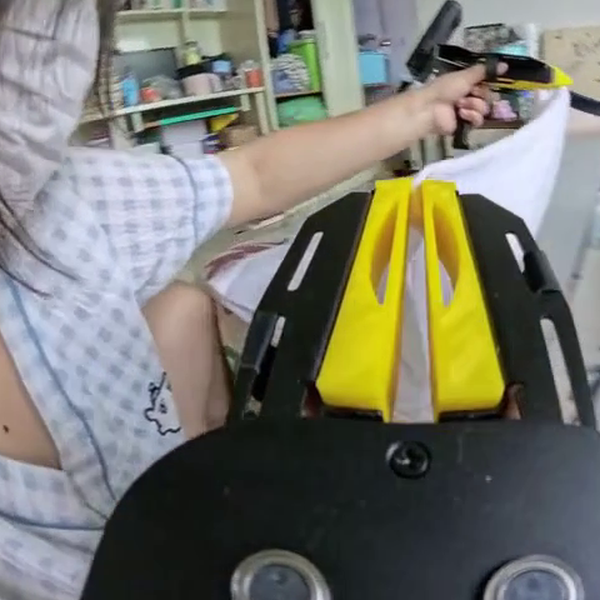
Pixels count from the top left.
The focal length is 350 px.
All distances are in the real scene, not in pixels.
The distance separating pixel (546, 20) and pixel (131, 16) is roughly 3.2 metres.
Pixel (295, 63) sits 2.4 metres from the camera.
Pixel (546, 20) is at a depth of 1.5 metres.
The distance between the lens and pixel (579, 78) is 1.5 metres.
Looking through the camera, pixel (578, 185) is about 0.6 metres away.
